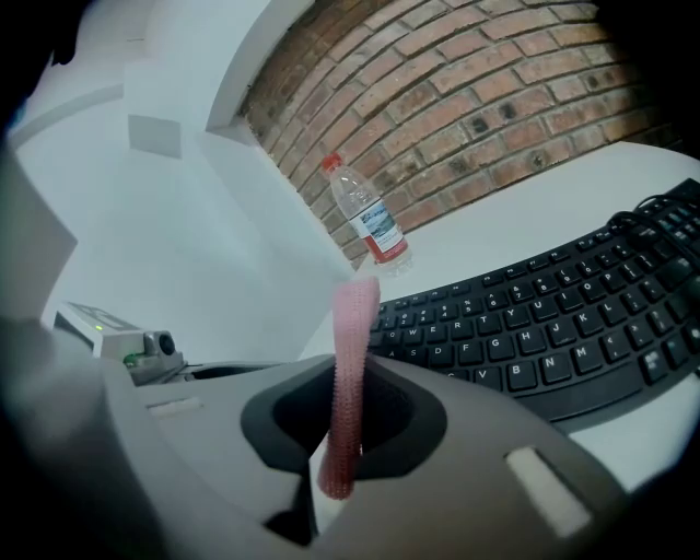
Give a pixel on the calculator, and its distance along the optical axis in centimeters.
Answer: I can't spot any calculator.
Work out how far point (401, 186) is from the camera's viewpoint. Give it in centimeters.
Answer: About 37.6 centimeters from the camera.
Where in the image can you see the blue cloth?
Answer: I don't see a blue cloth.
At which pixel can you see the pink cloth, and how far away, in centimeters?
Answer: (350, 351), 8.5 centimeters
